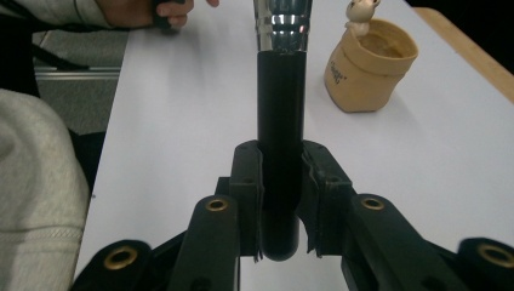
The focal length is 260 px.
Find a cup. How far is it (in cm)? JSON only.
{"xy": [371, 58], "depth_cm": 24.8}
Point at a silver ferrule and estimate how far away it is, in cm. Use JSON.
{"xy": [283, 30], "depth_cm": 7.4}
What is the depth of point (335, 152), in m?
0.27
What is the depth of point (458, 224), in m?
0.23
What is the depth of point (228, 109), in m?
0.28
